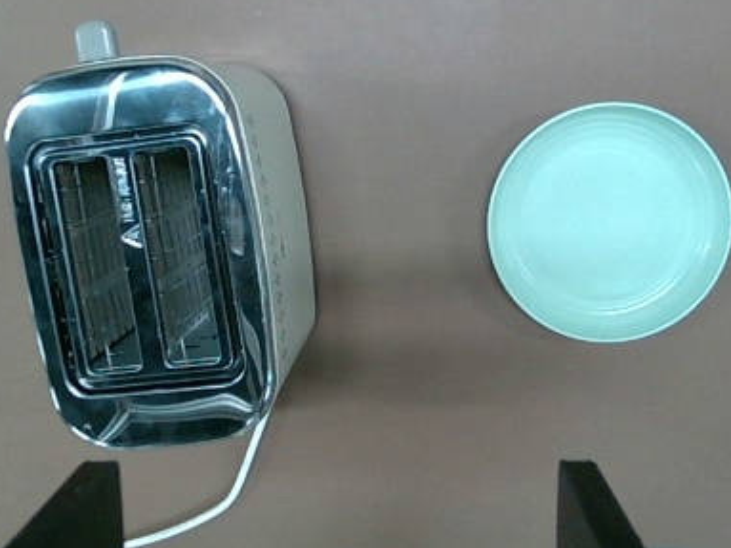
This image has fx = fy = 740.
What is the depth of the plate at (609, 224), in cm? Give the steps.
Actual size ≈ 19.7 cm
Edge pixels: (610, 104), (610, 342)
Size in the image = 342 − 104 = 238 px
Distance = focal length × actual size ÷ size in the image = 740 × 19.7 ÷ 238 = 61.3 cm
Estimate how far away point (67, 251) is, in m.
0.461
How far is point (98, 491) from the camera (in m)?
0.138
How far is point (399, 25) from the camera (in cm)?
60.9
